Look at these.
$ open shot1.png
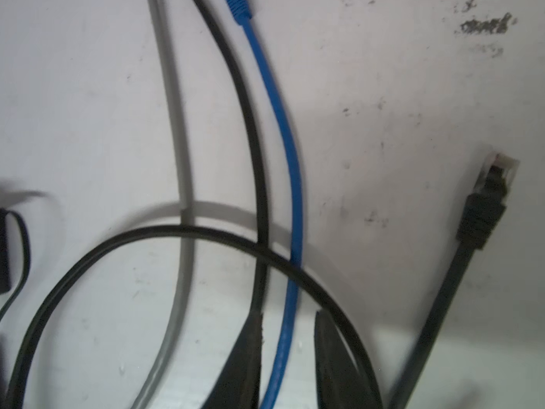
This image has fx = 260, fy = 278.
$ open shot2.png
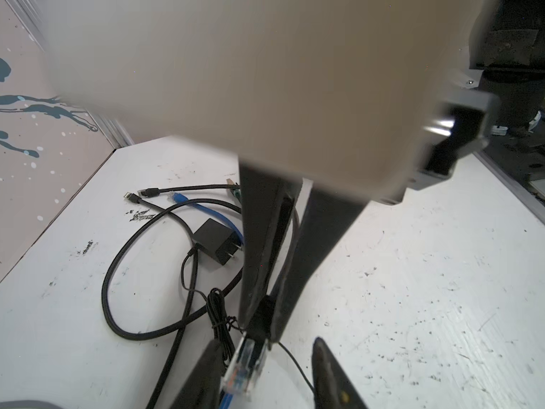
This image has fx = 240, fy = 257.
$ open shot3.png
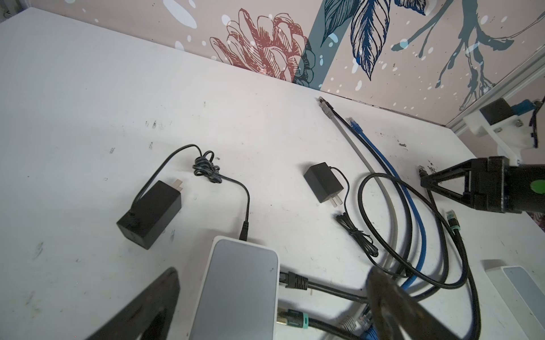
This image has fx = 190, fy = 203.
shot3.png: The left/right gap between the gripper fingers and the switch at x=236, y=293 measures 29 mm to the left.
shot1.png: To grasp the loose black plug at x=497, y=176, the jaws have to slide right.
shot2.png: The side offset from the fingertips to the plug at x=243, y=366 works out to 7 mm to the left.
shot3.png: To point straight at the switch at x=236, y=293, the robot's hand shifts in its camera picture down.
